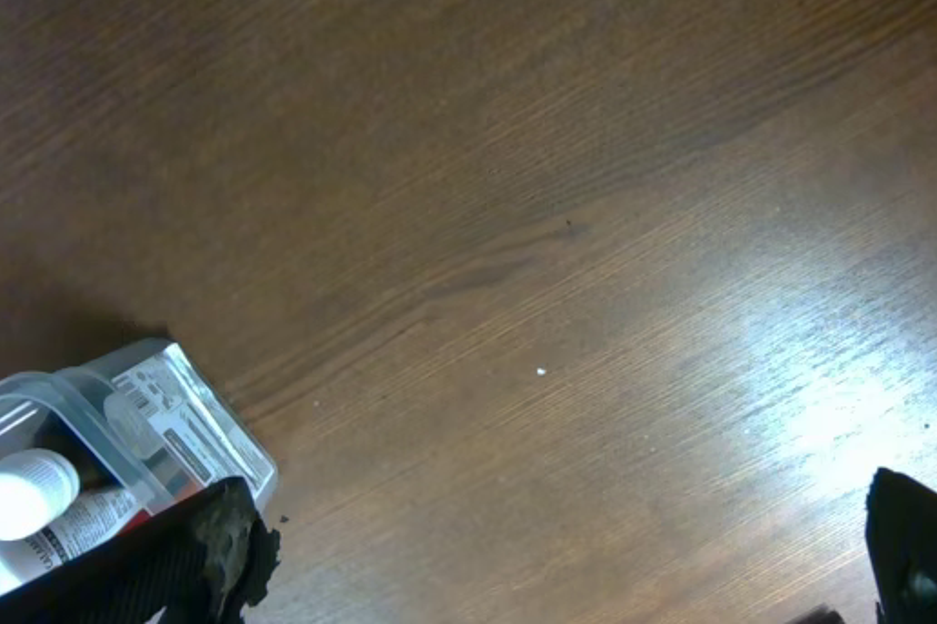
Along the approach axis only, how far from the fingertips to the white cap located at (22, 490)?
3.8 inches
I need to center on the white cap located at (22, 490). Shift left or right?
left
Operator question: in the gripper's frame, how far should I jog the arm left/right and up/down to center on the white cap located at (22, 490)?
left 7.7 inches, down 3.5 inches
